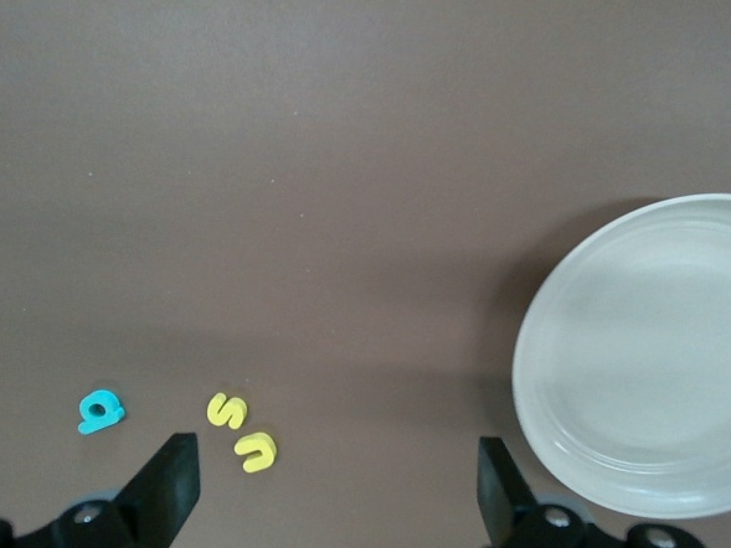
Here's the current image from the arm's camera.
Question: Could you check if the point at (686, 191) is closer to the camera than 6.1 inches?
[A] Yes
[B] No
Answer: [B] No

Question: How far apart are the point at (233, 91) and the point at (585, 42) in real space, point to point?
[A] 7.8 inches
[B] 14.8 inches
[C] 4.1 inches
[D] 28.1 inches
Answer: [A] 7.8 inches

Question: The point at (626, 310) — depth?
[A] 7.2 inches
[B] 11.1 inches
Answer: [B] 11.1 inches

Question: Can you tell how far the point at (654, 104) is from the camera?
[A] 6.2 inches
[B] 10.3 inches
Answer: [B] 10.3 inches

